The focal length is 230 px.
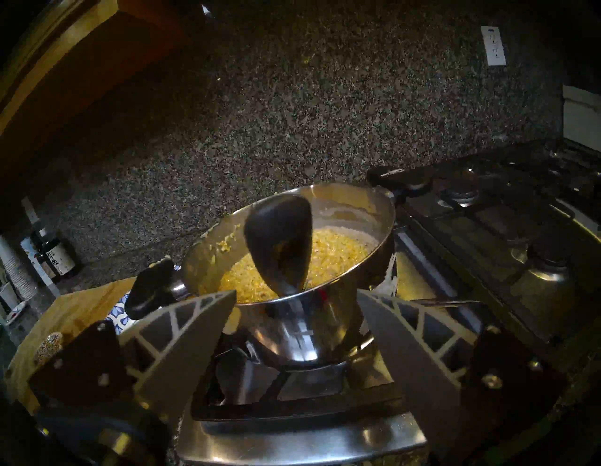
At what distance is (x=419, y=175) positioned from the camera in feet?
0.714

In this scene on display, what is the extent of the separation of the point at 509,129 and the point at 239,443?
89.9 centimetres

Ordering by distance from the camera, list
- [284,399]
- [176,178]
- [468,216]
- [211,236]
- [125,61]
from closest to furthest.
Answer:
[284,399] → [211,236] → [468,216] → [125,61] → [176,178]

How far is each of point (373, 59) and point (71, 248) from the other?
1.152 m

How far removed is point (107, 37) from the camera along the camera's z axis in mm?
261

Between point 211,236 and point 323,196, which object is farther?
point 323,196

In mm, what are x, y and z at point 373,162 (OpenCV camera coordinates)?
(205, -181, 594)

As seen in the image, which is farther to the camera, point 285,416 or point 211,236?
point 211,236

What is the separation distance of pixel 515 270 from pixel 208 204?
0.682 metres

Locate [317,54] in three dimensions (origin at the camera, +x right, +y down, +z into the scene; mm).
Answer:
(48, -403, 476)

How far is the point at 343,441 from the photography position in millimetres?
156

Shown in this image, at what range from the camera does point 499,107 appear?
509mm

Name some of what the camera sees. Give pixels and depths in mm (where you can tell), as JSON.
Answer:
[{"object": "oatmeal", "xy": [338, 254], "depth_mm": 257}, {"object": "black ladle-like scoop", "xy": [279, 247]}, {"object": "pot", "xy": [292, 341], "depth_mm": 152}]

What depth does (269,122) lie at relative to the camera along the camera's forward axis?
54.6cm

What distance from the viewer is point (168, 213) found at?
658 mm

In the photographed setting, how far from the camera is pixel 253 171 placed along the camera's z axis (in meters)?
0.603

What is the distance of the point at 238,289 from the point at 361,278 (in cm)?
14.8

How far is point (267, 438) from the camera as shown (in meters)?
0.173
